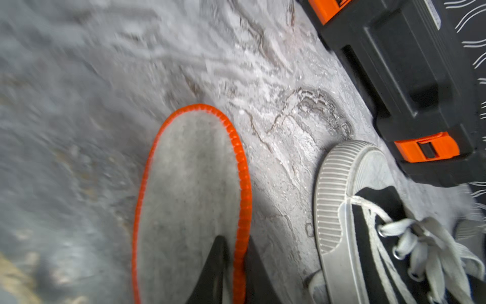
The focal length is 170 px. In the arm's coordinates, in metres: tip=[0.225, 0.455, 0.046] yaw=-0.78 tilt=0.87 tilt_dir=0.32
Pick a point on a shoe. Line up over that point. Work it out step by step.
Shoe: at (390, 258)
Where the gripper would land: (215, 235)
Offset right in the image ~ 0.134 m
Offset up in the image ~ -0.018 m
Image right, in the arm's axes = (cos(yaw), sin(yaw)) = (cos(-0.78), sin(-0.78)) = (0.711, -0.703)
Image up, in the arm's axes = (-sin(yaw), cos(yaw)) = (0.703, 0.711)
Move = offset right * image right + offset up * image up = 0.134 * (0.711, -0.703) + (-0.018) * (0.703, 0.711) = (0.083, -0.107) m
New position = tip + move = (0.225, 0.455) + (0.083, -0.107) = (0.308, 0.348) m
Length of the move = sqrt(0.083**2 + (-0.107)**2) = 0.135 m
Lined up already (within 0.02 m)? 0.135 >= 0.02, so no
